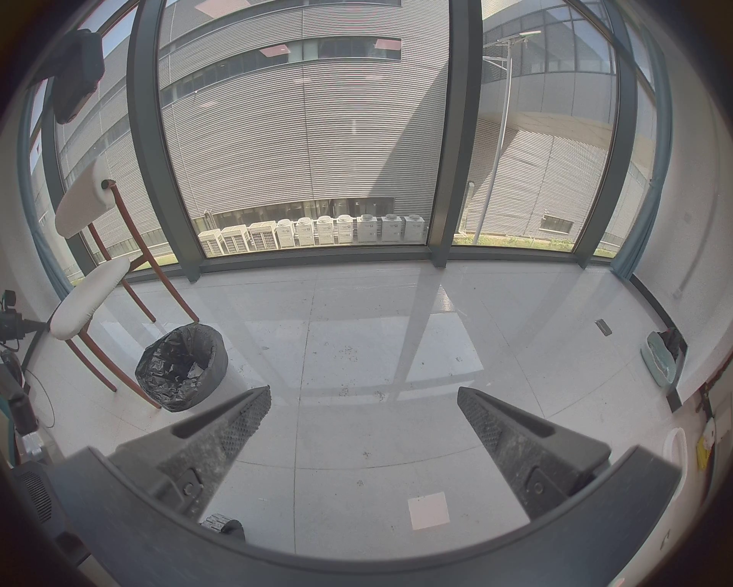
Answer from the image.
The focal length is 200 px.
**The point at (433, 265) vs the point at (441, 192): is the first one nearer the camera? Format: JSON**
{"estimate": false}

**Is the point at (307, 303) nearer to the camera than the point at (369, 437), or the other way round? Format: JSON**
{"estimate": "point at (369, 437)"}

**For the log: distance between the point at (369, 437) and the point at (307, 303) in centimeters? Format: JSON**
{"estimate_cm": 57.1}

